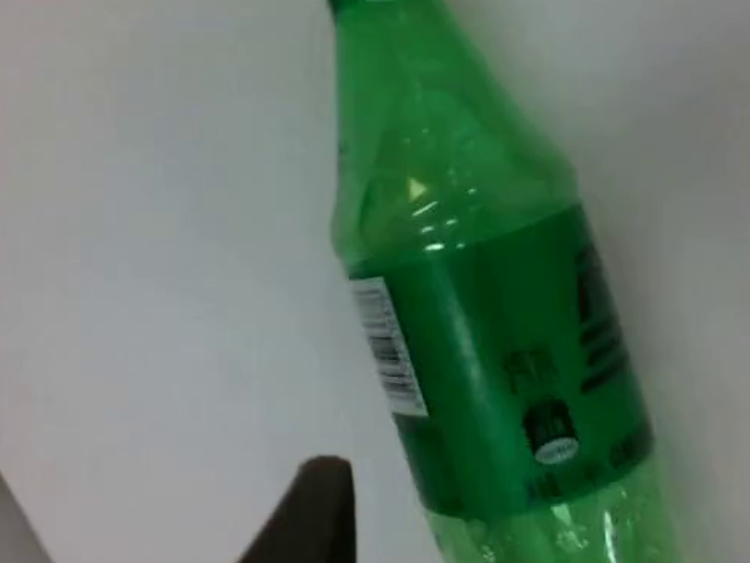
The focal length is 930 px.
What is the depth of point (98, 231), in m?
0.251
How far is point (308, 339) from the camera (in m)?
0.254
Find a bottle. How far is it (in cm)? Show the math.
Pixel: (464, 244)
Edge pixels: (354, 291), (585, 221)
Size in the image = √((585 - 354)² + (291 - 221)²) = 241 px
Actual size ≈ 5.5 cm
Depth = focal length · actual size / size in the image = 930 · 5.5 / 241 = 21.2 cm
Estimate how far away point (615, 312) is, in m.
0.220
